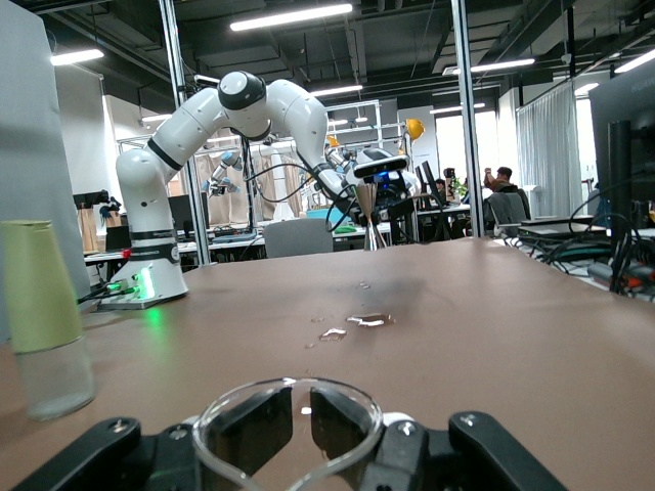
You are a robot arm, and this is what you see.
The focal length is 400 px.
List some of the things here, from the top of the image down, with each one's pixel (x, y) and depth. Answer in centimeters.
- black computer monitor: [629, 96], 93.9 cm
- gray office chair: [296, 236], 259.9 cm
- yellow-green cup: [48, 344], 45.8 cm
- clear plastic cup: [58, 381], 46.7 cm

